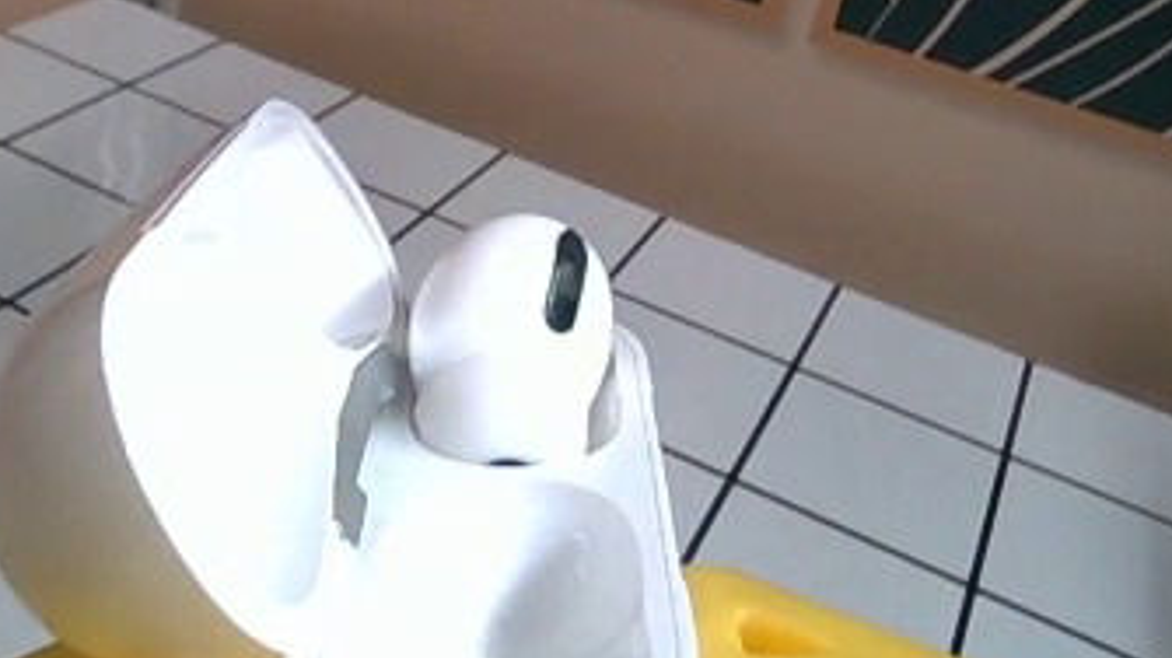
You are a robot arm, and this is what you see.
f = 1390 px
In the picture, is the seated earbud further left or further right than the white charging case at pixel (208, 484)?
1. right
2. left
1
Is the seated earbud more than 0.032m wide from edge to edge?
1. No
2. Yes
1
